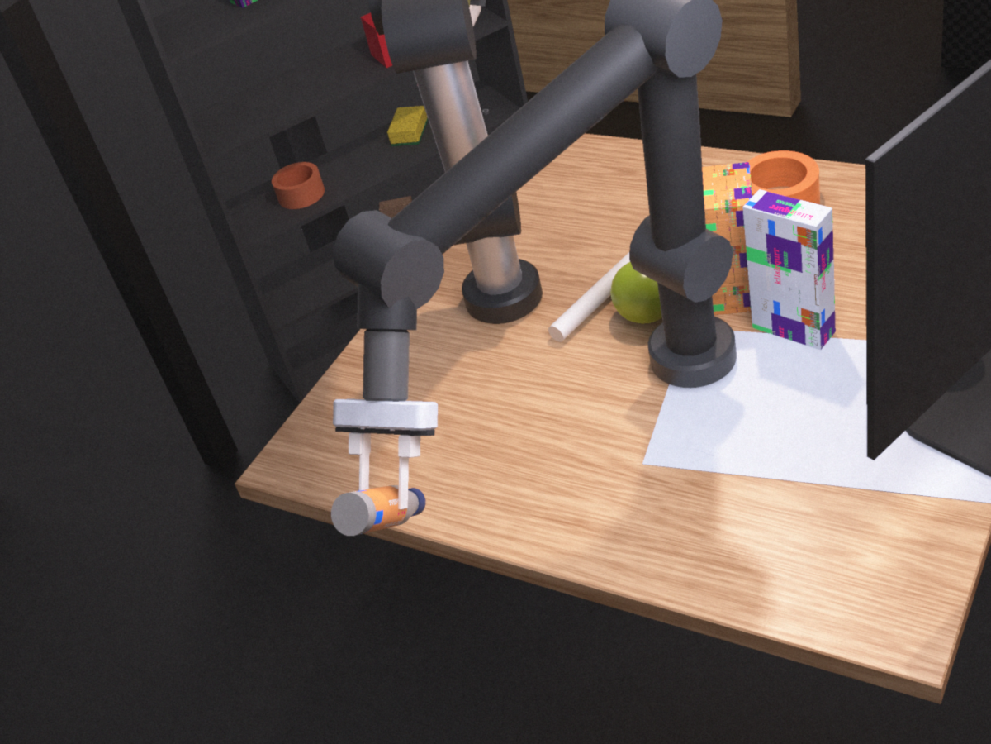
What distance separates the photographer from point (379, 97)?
3829mm

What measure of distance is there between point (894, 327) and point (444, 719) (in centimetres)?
131.1

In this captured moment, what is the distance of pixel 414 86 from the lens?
3837 millimetres

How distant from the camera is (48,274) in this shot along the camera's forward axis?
136.36 inches

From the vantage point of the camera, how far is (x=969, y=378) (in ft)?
4.754

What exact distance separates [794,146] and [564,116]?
2097 mm

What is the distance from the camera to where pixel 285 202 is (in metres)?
2.652

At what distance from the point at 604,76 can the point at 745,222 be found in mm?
308

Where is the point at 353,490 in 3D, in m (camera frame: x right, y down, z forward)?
(-0.168, 0.139, 1.523)

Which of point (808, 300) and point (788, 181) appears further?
point (788, 181)

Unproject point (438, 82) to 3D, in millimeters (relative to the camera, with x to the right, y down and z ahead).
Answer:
(-62, -317, 1416)

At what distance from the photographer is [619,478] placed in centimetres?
145.5

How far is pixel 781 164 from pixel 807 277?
13.64 inches

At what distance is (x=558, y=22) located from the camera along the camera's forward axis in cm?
346.8

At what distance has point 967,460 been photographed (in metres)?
1.365

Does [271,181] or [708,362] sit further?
[271,181]

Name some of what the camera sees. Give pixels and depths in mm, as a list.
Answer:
- bottle [374, 509]: 1269 mm

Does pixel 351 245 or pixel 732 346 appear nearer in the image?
pixel 351 245
